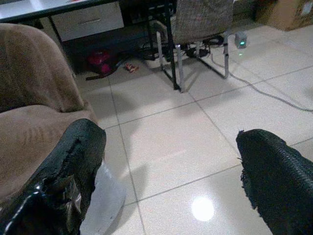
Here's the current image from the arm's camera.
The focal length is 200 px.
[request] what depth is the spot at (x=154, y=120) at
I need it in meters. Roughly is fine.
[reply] 1.22 m
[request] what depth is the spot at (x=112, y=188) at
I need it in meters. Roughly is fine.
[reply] 0.76 m
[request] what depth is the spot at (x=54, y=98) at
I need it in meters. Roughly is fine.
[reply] 0.79 m
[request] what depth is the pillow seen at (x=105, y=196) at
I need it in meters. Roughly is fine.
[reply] 0.70 m
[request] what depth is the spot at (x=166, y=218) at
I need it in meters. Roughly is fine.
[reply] 0.79 m
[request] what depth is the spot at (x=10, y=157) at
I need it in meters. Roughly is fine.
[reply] 0.64 m
